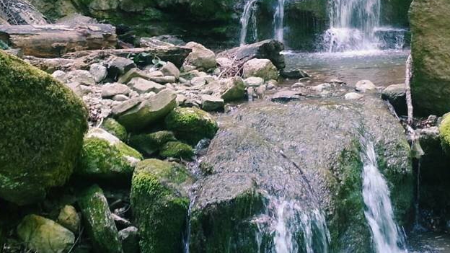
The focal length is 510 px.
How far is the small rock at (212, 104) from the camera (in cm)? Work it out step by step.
Endpoints: (200, 104), (225, 104)
True size ≈ 27.6 cm
Apparent size = 225 - 200 = 25 px
Depth = focal length · true size / apparent size = 510 · 27.6 / 25 = 563.0 cm
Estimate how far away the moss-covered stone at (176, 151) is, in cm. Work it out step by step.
Endpoints: (160, 149), (194, 151)
True size ≈ 29.2 cm
Apparent size = √((194 - 160)² + (151 - 149)²) = 34 px
Depth = focal length · true size / apparent size = 510 · 29.2 / 34 = 438.0 cm
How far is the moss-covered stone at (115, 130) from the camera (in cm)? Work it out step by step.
Endpoints: (102, 121), (127, 136)
True size ≈ 25.3 cm
Apparent size = √((127 - 102)² + (136 - 121)²) = 29 px
Depth = focal length · true size / apparent size = 510 · 25.3 / 29 = 444.9 cm
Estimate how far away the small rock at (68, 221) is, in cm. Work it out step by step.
Endpoints: (71, 205), (71, 231)
True size ≈ 18.3 cm
Apparent size = 231 - 205 = 26 px
Depth = focal length · true size / apparent size = 510 · 18.3 / 26 = 359.0 cm
